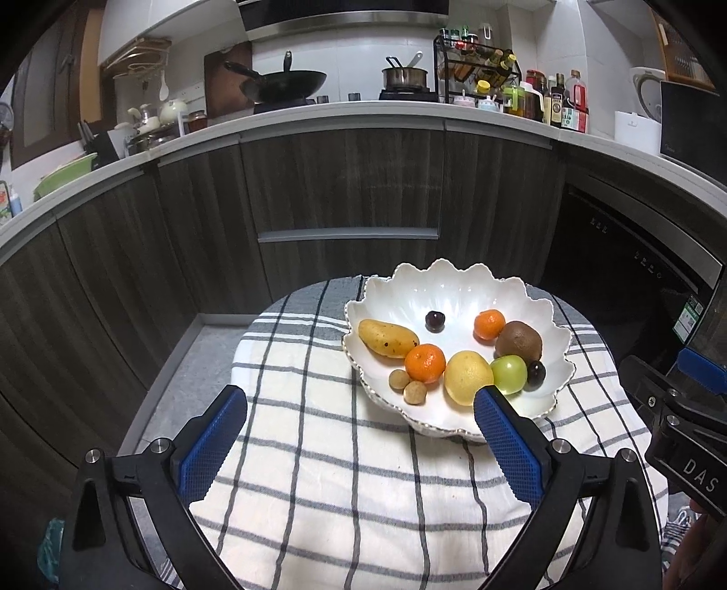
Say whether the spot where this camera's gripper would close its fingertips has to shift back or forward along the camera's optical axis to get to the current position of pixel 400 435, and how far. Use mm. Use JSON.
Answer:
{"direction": "forward", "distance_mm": 139}

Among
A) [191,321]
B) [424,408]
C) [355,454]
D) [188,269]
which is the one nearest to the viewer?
[355,454]

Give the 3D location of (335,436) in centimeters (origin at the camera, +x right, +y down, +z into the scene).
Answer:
(-2.6, 13.5, 27.2)

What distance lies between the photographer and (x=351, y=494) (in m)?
0.22

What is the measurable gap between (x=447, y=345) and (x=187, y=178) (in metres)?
0.92

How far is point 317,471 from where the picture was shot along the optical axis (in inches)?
9.39

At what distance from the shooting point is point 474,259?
867mm

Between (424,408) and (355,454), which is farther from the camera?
(424,408)

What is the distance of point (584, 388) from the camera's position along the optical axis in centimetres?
28.0

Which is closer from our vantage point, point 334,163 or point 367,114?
point 367,114

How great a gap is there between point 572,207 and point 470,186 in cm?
32.9

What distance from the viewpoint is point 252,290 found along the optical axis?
1.00 m

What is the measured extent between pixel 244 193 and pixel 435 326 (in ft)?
2.36

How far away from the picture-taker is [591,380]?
28.9cm

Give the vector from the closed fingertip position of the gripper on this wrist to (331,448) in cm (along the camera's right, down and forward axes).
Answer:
(-3.0, 10.9, 13.0)

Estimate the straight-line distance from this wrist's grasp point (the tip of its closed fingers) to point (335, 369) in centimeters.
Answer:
22.2

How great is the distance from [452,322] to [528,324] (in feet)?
0.38

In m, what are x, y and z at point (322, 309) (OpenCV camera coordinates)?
(-0.061, 0.001, 0.446)

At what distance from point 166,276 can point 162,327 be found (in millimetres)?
194

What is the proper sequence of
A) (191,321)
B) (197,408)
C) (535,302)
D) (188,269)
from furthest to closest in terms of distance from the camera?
(191,321)
(188,269)
(197,408)
(535,302)

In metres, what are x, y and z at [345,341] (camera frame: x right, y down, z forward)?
(-0.016, 0.034, 0.291)

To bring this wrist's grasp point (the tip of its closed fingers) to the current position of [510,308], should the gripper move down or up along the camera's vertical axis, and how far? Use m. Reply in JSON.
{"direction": "up", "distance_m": 0.035}

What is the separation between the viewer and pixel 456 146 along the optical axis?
65.0cm

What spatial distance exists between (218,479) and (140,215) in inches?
35.36

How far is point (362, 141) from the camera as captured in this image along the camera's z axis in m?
0.67

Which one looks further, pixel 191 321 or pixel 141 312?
pixel 191 321

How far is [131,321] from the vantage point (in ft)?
2.24
